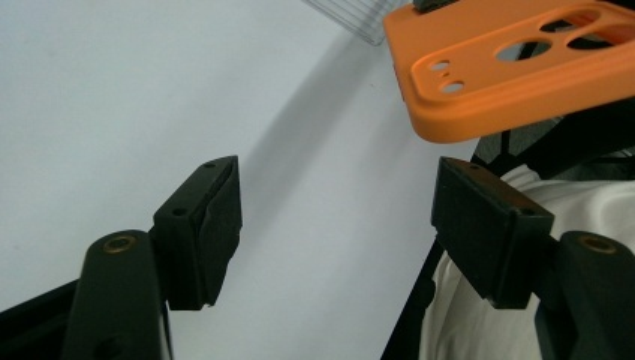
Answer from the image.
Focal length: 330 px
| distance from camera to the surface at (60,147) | 0.246 metres |
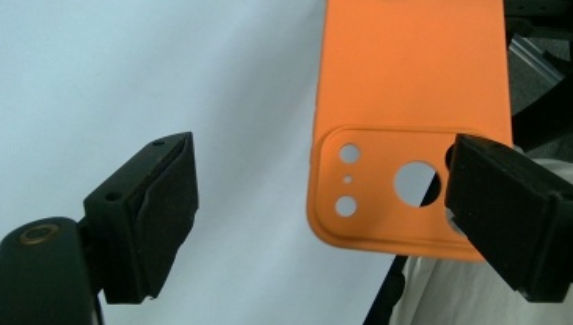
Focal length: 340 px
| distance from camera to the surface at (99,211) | 0.069 metres |
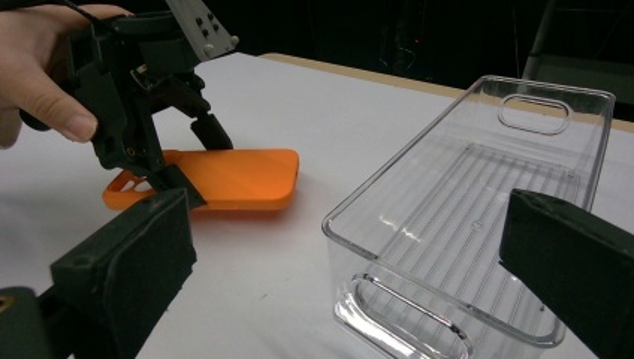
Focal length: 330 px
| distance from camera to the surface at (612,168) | 0.300 metres |
